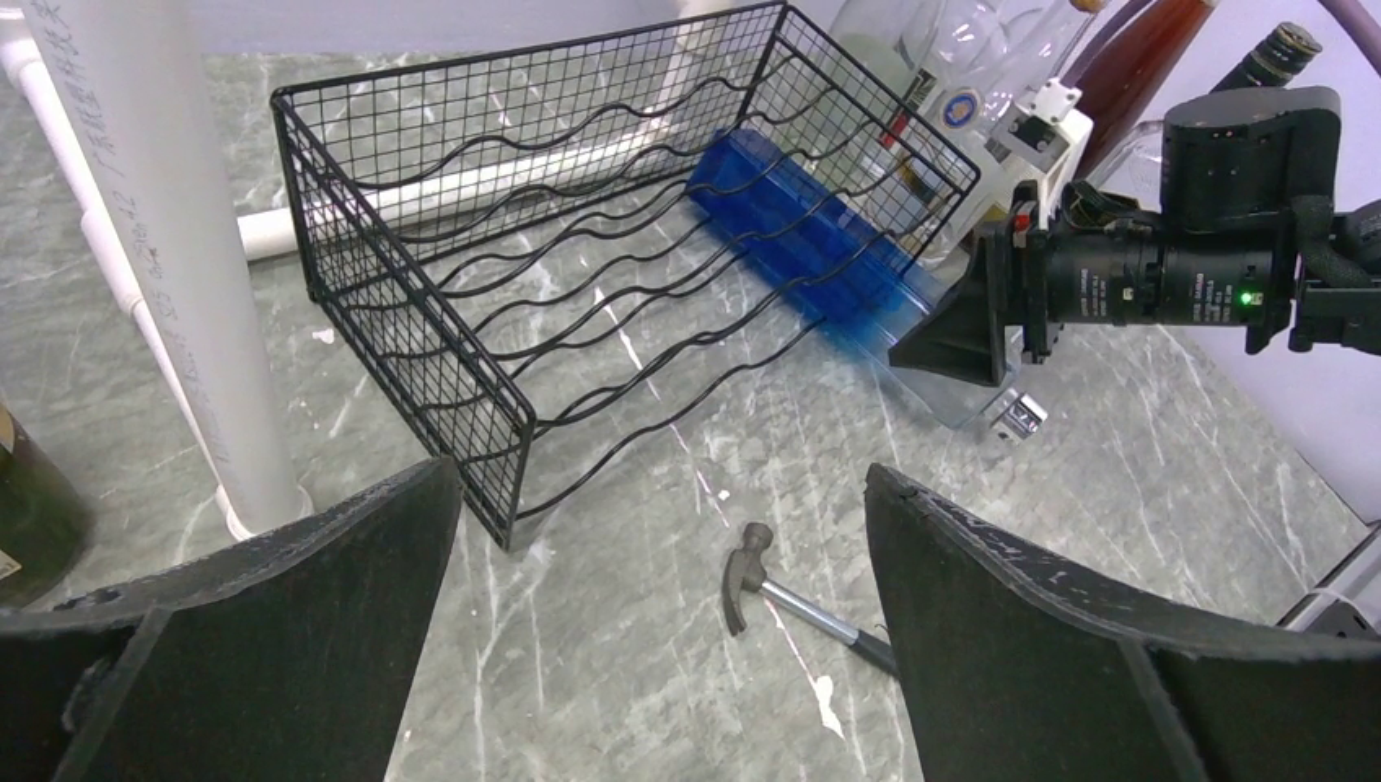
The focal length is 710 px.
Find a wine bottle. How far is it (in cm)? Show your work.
Position in the image: (1134, 64)
Edges: (1098, 54), (1154, 92)
Apparent span = √((1154 - 1098)² + (92 - 54)²) = 68 px
True span ≈ 5.4 cm
Depth = focal length · true span / apparent span = 710 · 5.4 / 68 = 56.4 cm
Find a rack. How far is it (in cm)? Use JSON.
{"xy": [539, 294], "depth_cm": 48.4}
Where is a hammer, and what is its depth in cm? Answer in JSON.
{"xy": [745, 574], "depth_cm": 40.2}
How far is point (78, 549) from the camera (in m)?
0.316
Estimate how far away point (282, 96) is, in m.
0.312
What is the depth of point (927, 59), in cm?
59.6
